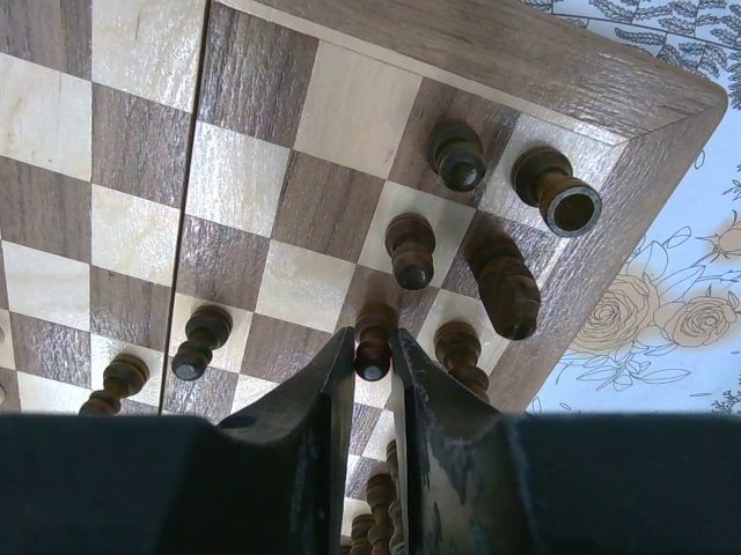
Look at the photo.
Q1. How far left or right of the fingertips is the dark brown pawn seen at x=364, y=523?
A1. Seen from the wrist camera, the dark brown pawn seen at x=364, y=523 is offset from the fingertips by 0.4 centimeters to the left.

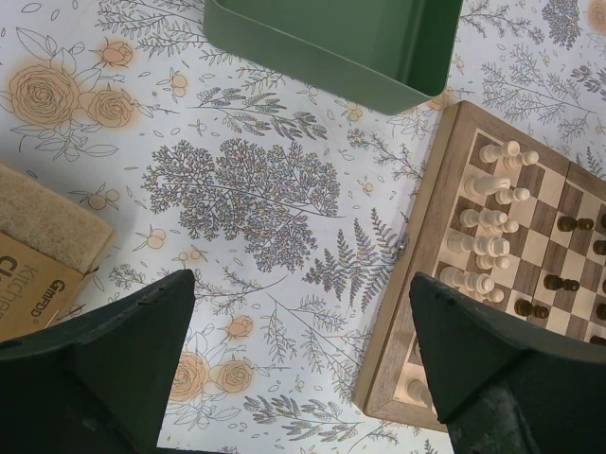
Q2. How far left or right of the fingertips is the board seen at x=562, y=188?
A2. Seen from the wrist camera, the board is offset from the fingertips by 26.1 centimeters to the right.

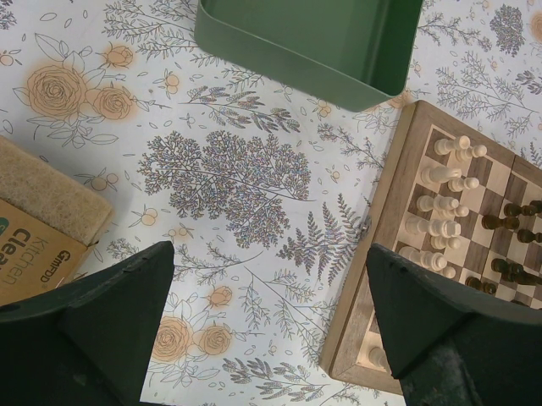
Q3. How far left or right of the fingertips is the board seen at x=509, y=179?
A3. Seen from the wrist camera, the board is offset from the fingertips by 26.9 centimeters to the right.

